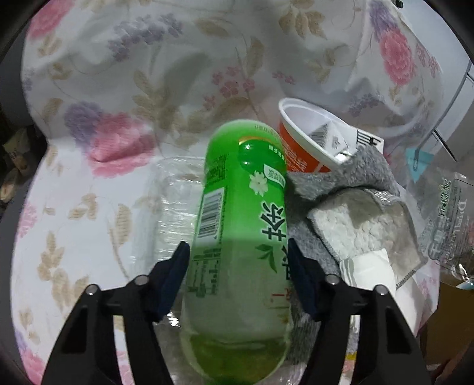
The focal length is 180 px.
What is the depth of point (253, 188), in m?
0.10
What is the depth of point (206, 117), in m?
0.20
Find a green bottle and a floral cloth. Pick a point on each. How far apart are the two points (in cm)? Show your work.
Green bottle: at (236, 317), depth ≈ 6.7 cm
Floral cloth: at (127, 84), depth ≈ 13.9 cm
Difference across the image ≈ 20.7 cm
Depth difference = 13.9 - 6.7 = 7.2 cm
Total distance = √(difference across the image² + depth difference²) = √(20.7² + 7.2²) = 21.9 cm
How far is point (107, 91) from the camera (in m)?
0.14
